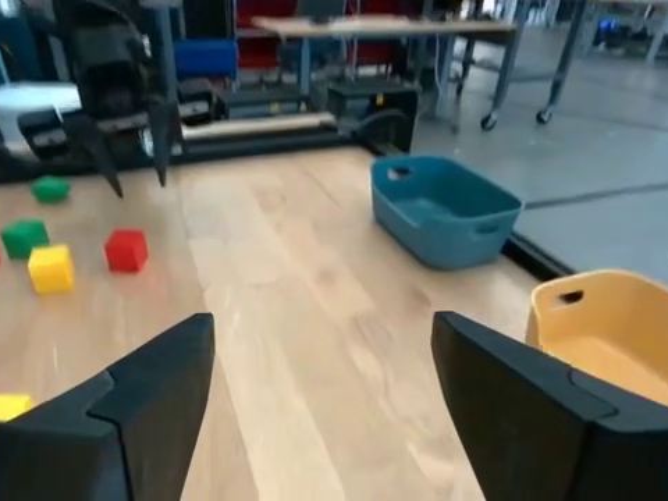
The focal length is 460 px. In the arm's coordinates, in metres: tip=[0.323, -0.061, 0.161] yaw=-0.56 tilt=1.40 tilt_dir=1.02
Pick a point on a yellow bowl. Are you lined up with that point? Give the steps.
Yellow bowl: at (624, 348)
Going straight down, the gripper lands: below the picture
Gap right in the picture ≈ 0.237 m
Gap up in the picture ≈ 0.168 m
Picture right, in the arm's axes = (cos(yaw), sin(yaw)) = (cos(-0.56), sin(-0.56)) = (0.847, -0.531)
Picture up, in the arm's axes = (-sin(yaw), cos(yaw)) = (0.531, 0.847)
Move = gap right × picture right + gap up × picture up = 0.237 × (0.847, -0.531) + 0.168 × (0.531, 0.847) = (0.290, 0.016) m
Target = tip + move = (0.323, -0.061) + (0.290, 0.016) = (0.613, -0.045) m
Distance to move = √(0.290² + 0.016²) = 0.290 m
Lined up (within 0.02 m)? 0.290 ≥ 0.02, so no
